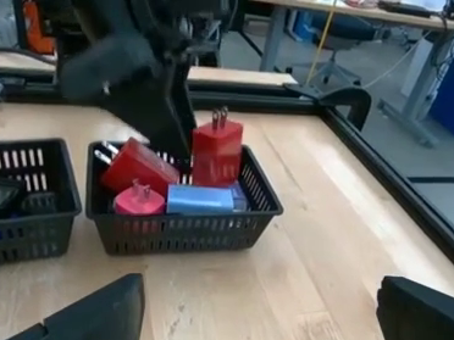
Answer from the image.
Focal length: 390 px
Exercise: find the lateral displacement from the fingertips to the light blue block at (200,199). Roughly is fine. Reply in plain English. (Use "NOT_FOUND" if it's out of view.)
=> It comes to 3 centimeters left.
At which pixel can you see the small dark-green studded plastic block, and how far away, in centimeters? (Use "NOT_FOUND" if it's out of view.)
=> NOT_FOUND
